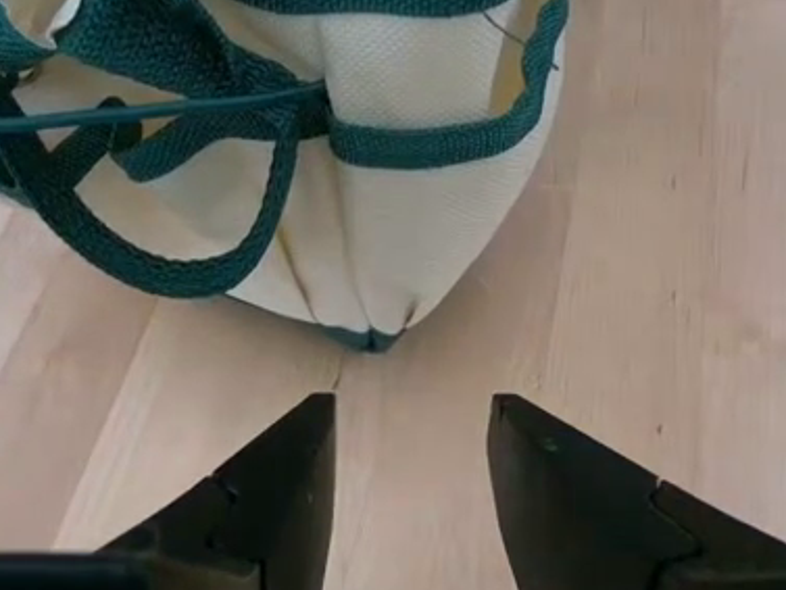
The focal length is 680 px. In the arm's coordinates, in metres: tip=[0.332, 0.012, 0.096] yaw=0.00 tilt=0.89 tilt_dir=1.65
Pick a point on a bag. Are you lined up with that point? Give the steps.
Bag: pixel (280, 132)
Going straight down, the gripper lands at: (421, 548)
Error right in the image ≈ -0.023 m
Error up in the image ≈ 0.059 m
Image right, in the arm's axes = (cos(yaw), sin(yaw)) = (cos(0.00), sin(0.00)) = (1.000, 0.000)
Image up, in the arm's axes = (-sin(yaw), cos(yaw)) = (0.000, 1.000)
Move = error right × image right + error up × image up = -0.023 × (1.000, 0.000) + 0.059 × (0.000, 1.000) = (-0.023, 0.059) m
Target = tip + move = (0.332, 0.012) + (-0.023, 0.059) = (0.309, 0.071) m
Distance to move = √((-0.023)² + 0.059²) = 0.063 m
Lined up (within 0.02 m)? 0.063 ≥ 0.02, so no
